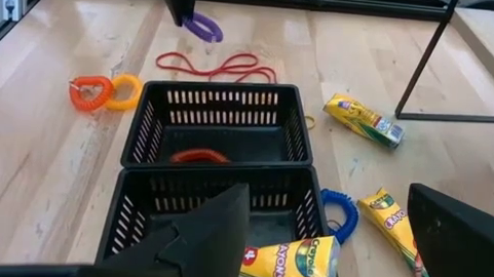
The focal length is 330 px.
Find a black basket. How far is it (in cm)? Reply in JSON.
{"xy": [239, 119], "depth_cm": 37.0}
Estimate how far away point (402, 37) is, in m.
0.575
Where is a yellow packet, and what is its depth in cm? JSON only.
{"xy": [292, 267], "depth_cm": 21.5}
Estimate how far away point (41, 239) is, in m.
0.266
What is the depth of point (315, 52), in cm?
50.7
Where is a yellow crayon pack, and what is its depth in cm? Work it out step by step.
Location: (366, 122)
Edge pixels: (329, 100), (398, 142)
Span in the image = sqrt((398 - 329)**2 + (142 - 100)**2) = 81 px
Actual span ~ 9.2 cm
Depth = focal length * actual span / span in the image = 330 * 9.2 / 81 = 37.5 cm
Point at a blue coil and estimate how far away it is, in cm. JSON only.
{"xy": [336, 198], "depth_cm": 32.3}
